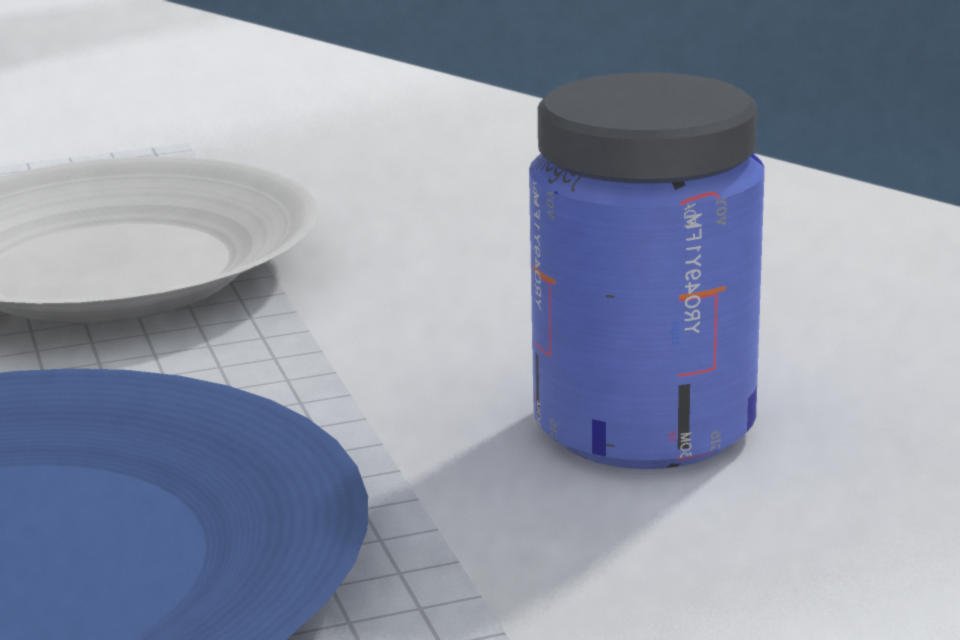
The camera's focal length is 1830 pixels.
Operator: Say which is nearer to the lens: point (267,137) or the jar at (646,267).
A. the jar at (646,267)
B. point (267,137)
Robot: A
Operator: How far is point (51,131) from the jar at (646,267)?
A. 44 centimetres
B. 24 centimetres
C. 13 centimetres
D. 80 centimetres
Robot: A
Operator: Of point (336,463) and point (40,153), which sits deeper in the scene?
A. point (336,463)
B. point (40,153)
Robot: B
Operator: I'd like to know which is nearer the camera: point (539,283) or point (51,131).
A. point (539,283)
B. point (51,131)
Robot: A
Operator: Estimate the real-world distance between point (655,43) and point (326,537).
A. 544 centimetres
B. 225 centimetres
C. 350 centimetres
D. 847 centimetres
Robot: C
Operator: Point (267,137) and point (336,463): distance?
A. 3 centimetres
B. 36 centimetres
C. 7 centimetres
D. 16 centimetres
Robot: B
